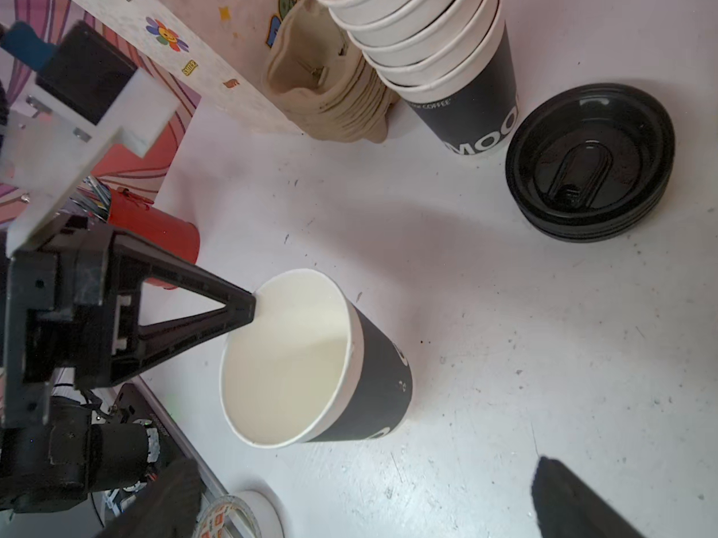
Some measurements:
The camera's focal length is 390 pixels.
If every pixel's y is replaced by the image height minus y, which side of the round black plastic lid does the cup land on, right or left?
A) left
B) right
A
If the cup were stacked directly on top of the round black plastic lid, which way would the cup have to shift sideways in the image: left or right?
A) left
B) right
B
